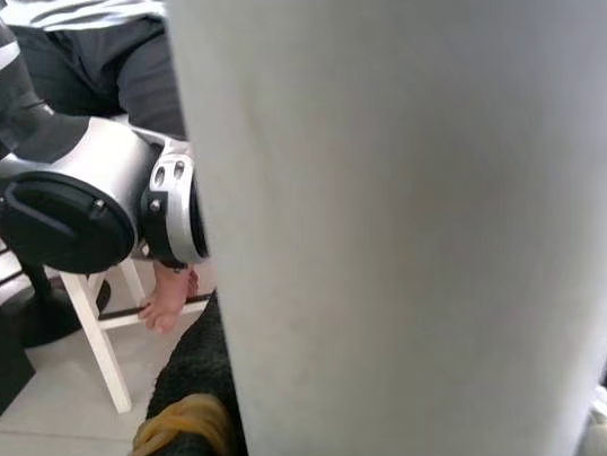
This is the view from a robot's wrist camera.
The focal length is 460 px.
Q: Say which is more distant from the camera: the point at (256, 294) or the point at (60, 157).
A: The point at (60, 157)
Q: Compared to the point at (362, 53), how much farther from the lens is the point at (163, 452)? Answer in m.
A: Approx. 0.02 meters
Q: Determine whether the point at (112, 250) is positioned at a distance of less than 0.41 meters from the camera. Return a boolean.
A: True
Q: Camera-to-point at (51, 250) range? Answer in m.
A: Approx. 0.24 meters
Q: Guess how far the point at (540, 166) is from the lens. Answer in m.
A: Approx. 0.05 meters
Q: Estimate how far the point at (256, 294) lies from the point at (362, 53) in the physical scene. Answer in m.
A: Approx. 0.03 meters
